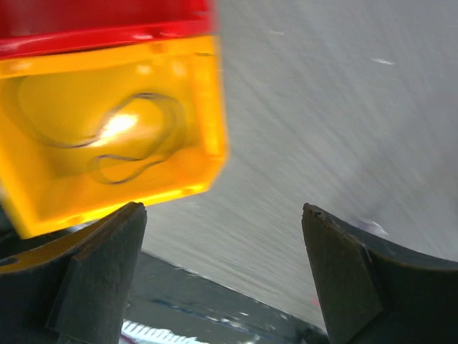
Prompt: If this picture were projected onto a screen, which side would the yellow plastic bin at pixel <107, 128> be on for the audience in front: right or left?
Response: left

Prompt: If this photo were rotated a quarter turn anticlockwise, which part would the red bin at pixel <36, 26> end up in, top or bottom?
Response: bottom

